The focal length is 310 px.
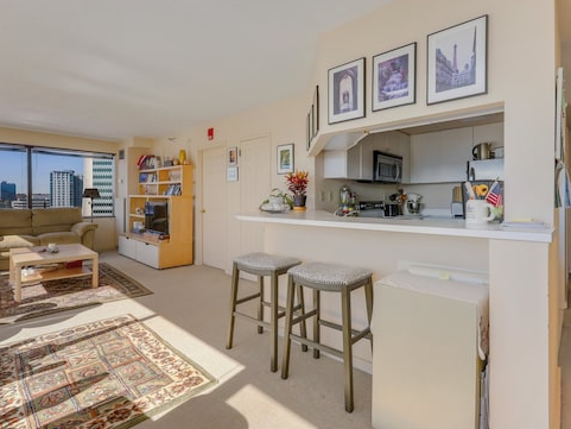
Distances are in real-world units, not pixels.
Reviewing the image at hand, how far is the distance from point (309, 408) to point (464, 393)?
83 cm

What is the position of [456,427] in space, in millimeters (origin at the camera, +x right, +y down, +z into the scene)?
(742, 914, 1374)

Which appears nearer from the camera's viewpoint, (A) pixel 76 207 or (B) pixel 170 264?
(B) pixel 170 264

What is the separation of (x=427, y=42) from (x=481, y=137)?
2828 millimetres

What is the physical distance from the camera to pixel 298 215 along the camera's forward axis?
2530mm

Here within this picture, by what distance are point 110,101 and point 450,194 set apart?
187 inches

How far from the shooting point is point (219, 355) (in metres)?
2.37

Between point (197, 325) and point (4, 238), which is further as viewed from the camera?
point (4, 238)

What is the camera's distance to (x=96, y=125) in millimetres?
5349

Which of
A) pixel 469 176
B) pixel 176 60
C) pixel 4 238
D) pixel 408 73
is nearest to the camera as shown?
pixel 408 73

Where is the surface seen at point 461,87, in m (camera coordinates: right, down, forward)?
(0.92, -0.67, 1.58)

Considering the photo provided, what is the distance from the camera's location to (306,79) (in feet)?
10.4

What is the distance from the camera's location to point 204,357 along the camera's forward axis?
2.36 metres

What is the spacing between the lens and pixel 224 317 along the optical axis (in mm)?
3090

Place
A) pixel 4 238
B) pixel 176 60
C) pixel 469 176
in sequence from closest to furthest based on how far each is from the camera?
pixel 176 60
pixel 469 176
pixel 4 238

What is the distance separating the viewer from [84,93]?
3.66m

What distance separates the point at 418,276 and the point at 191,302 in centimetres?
264

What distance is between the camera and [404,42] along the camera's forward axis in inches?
71.5

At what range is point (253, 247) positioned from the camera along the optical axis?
4.33 metres

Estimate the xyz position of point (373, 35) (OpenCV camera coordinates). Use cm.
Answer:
(58, -117, 197)

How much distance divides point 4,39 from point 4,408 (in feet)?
8.32

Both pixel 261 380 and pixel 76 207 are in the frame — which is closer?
pixel 261 380

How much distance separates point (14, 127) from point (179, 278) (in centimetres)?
414
